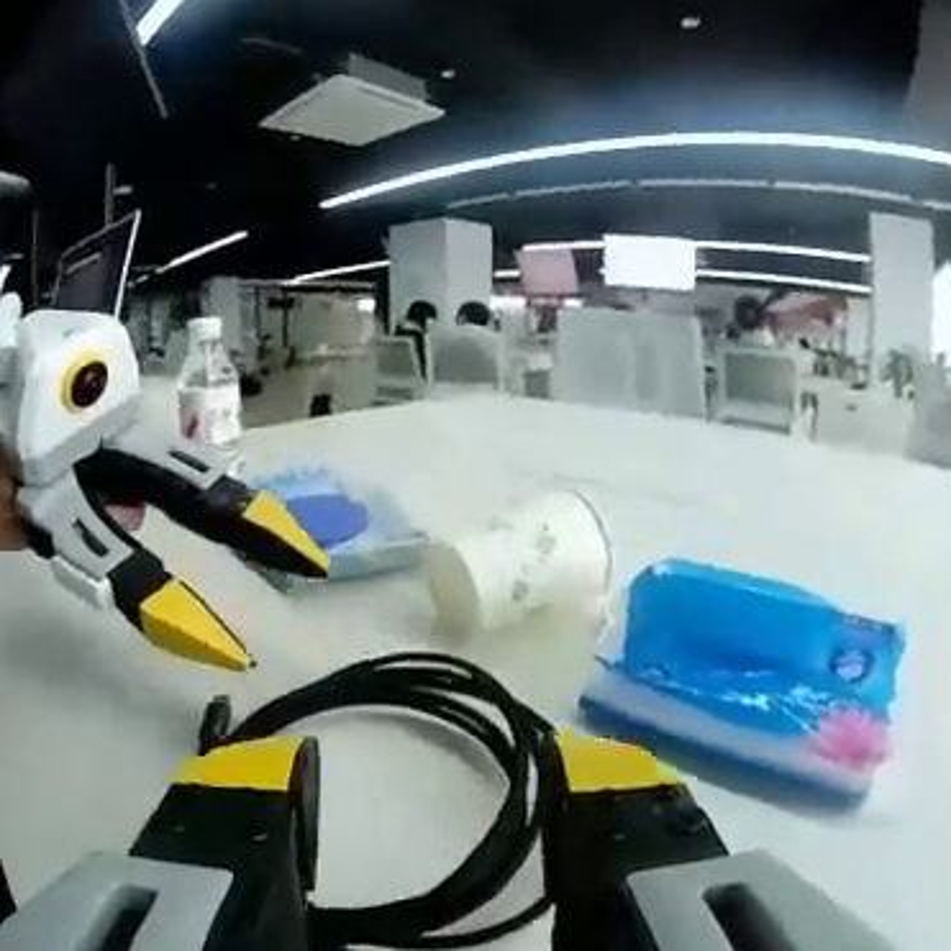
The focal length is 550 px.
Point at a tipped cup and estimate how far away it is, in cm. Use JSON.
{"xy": [524, 565], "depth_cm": 26.4}
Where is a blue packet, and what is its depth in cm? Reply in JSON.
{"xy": [334, 516], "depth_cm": 42.0}
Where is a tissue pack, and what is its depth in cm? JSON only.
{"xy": [752, 665], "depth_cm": 18.7}
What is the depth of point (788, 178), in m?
3.497
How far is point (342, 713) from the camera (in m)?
0.223
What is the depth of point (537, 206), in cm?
489.6
